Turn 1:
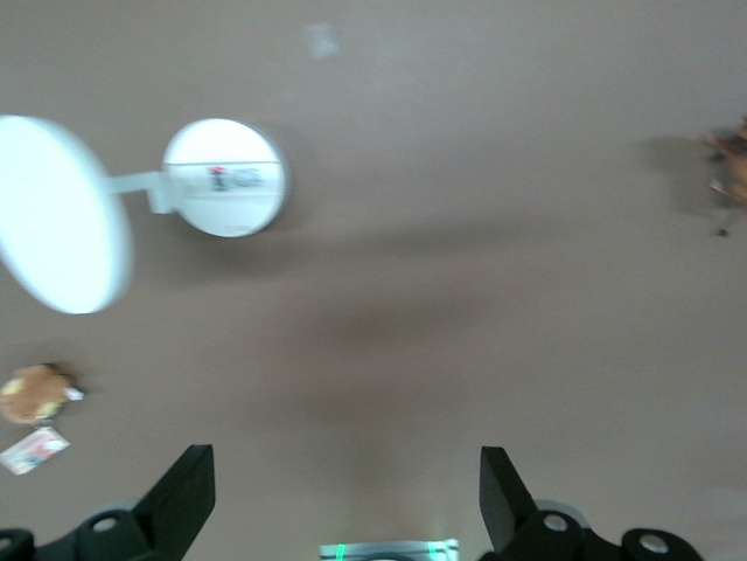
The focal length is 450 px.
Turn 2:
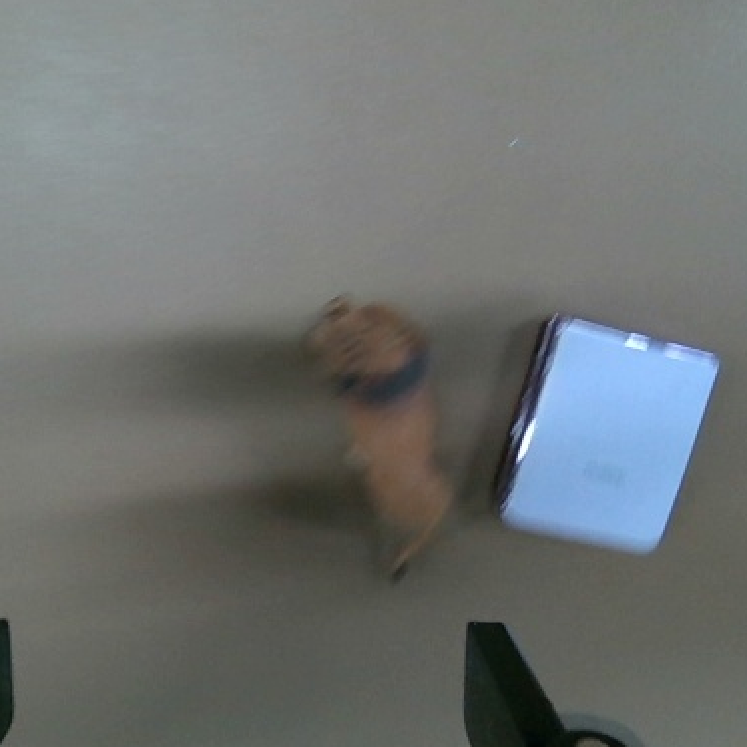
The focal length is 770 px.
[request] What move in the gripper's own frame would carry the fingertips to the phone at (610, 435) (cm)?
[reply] 14.1 to the right, then 1.3 up, then 15.1 forward
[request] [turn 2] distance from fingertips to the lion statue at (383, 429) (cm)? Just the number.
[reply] 12.7
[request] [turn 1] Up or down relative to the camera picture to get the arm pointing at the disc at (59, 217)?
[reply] up
